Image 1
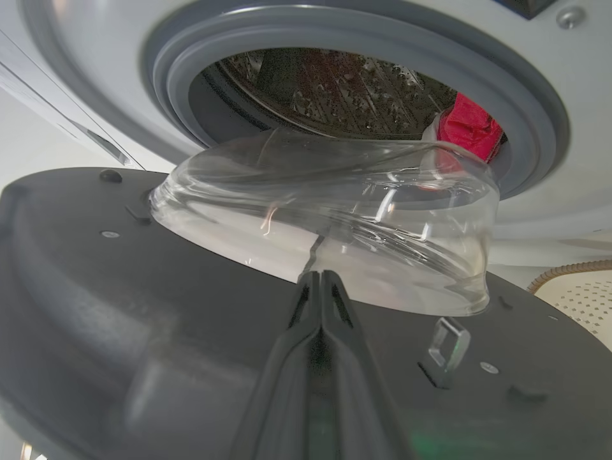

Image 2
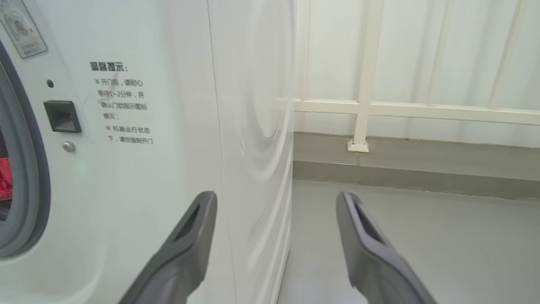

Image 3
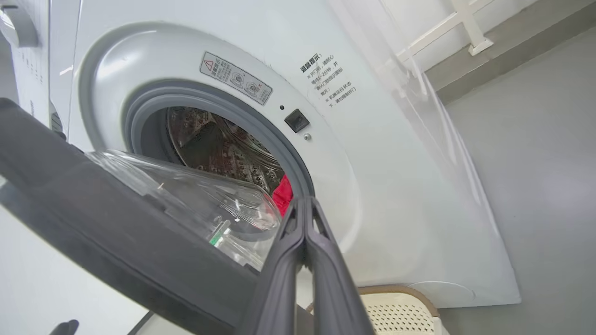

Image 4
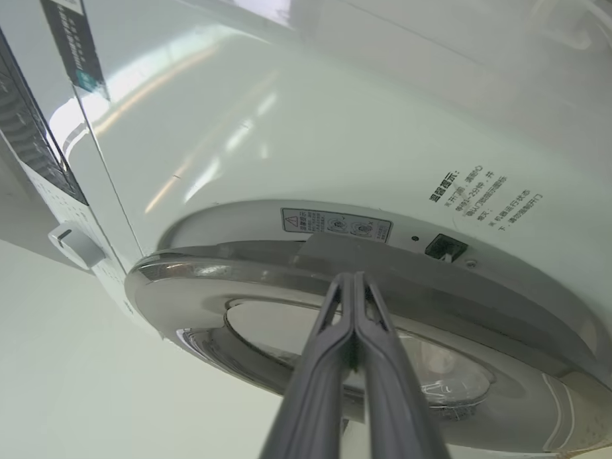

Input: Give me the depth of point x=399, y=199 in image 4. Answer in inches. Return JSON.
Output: {"value_in": 5.6}
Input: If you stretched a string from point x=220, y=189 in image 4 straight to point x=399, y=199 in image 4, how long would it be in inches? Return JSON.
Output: {"value_in": 3.8}
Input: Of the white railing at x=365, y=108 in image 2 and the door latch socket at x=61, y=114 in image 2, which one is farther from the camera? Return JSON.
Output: {"value": "white railing"}
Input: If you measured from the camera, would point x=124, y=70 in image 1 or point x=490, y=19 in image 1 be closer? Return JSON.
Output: {"value": "point x=490, y=19 in image 1"}
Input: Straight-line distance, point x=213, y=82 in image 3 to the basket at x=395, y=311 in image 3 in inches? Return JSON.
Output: {"value_in": 18.2}
